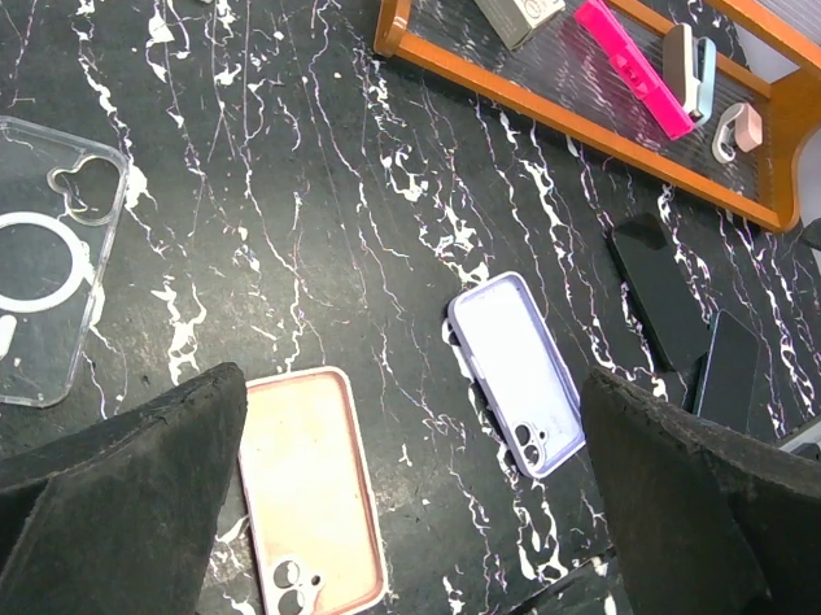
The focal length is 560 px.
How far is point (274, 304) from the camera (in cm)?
36.3
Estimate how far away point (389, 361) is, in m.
0.39
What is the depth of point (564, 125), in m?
0.49
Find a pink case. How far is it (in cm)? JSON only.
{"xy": [597, 18], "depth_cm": 52.1}
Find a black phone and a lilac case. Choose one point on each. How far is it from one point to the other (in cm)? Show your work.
Black phone: pixel (642, 251), depth: about 53.3 cm
Lilac case: pixel (509, 348), depth: about 43.8 cm
Difference across the image: about 16.7 cm
Depth difference = 53.3 - 43.8 = 9.5 cm
Straight-line distance = sqrt(difference across the image^2 + depth difference^2) = sqrt(16.7^2 + 9.5^2) = 19.2 cm
